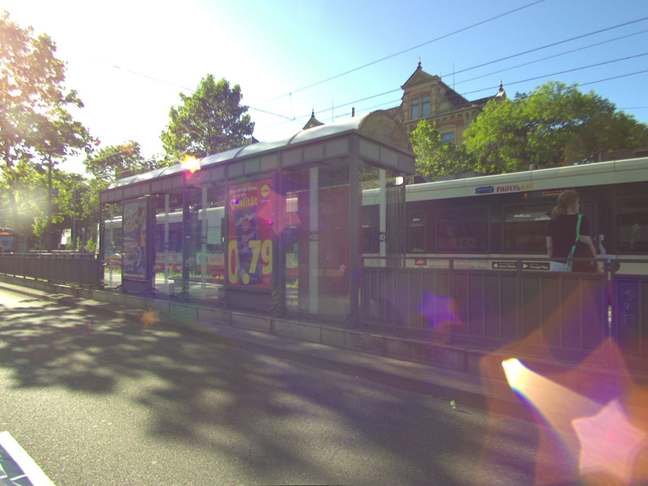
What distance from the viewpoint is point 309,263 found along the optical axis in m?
6.10

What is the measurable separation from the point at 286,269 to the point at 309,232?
66 cm

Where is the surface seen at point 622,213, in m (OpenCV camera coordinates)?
(7.89, -0.76, 11.06)

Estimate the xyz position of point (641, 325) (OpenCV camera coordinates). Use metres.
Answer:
(2.67, 0.67, 3.53)

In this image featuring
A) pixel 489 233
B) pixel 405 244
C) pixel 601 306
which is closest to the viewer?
pixel 601 306

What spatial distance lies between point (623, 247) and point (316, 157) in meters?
7.50

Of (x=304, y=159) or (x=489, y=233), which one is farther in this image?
(x=489, y=233)

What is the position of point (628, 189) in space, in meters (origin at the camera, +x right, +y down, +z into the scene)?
(6.60, -1.12, 9.07)

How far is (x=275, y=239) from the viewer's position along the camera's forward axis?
625 centimetres

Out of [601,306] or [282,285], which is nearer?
[601,306]

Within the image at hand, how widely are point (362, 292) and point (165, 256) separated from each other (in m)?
5.05

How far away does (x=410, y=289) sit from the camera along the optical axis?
15.7 ft

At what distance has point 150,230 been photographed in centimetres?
884

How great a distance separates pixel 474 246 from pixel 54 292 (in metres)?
13.5

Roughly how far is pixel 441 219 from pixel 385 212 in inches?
336

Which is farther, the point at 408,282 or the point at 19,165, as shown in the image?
the point at 19,165

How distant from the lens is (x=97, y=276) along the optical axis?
10573 millimetres

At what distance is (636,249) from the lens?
8928mm

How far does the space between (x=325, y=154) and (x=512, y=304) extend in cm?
305

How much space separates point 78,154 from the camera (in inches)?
744

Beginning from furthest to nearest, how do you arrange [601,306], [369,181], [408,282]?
1. [369,181]
2. [408,282]
3. [601,306]

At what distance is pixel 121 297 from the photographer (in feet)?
30.7

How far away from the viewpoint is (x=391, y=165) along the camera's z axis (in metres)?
6.13
